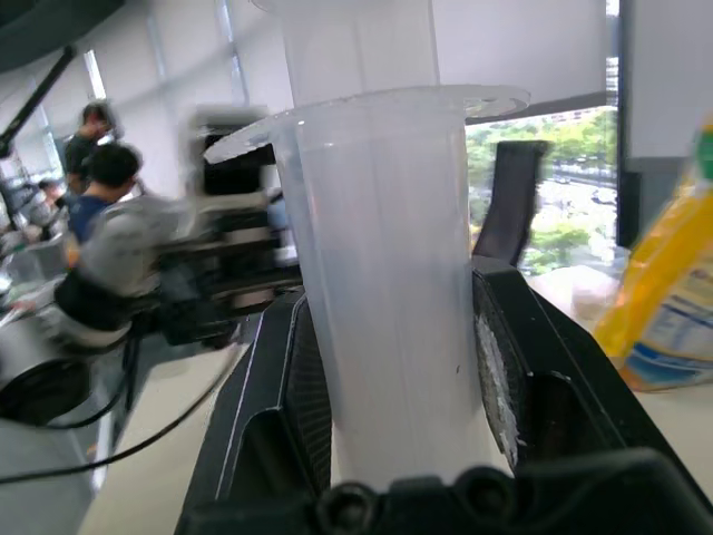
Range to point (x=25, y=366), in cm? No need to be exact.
~30 centimetres
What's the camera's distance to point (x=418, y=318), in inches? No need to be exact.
~3 inches
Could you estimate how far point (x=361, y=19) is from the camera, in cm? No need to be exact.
~7 centimetres
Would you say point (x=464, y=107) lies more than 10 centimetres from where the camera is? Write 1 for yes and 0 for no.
0
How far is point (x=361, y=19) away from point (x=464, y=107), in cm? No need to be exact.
~2 centimetres
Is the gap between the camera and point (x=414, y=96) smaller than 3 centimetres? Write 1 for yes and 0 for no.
0
